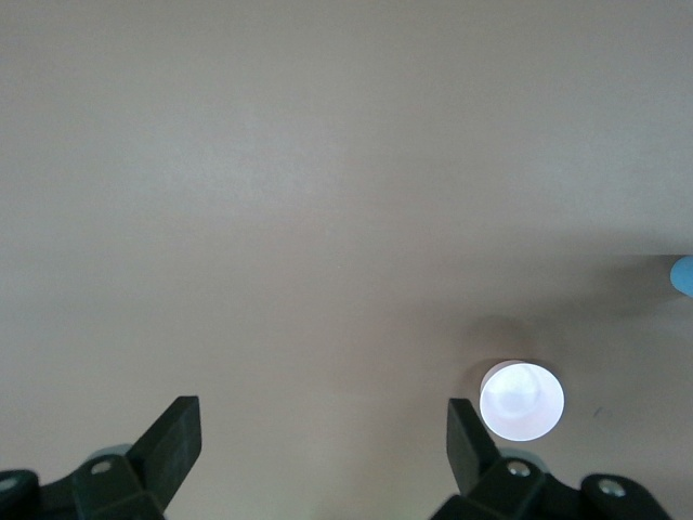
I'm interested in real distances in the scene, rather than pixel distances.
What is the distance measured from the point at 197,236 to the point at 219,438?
13.15 inches

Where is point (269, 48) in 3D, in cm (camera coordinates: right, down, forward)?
(-11.5, -30.8, 59.3)

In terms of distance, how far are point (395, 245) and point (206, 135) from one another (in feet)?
1.061

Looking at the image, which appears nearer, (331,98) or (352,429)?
(331,98)

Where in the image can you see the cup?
(682,273)

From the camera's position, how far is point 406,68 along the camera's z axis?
23.06 inches

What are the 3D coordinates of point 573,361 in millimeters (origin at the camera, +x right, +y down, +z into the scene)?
(340, 147, 634)

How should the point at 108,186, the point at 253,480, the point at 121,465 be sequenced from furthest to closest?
1. the point at 253,480
2. the point at 108,186
3. the point at 121,465

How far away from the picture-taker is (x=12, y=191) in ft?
2.131

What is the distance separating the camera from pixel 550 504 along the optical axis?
0.324 feet

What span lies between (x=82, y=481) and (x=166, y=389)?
0.643 metres

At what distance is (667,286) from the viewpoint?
1.995 feet

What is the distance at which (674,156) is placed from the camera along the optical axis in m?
0.581

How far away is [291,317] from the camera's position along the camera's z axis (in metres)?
0.652

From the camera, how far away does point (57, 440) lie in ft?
2.331

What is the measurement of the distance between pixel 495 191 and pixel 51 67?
678 mm

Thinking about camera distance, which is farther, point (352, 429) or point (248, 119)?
point (352, 429)

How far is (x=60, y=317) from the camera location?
677mm
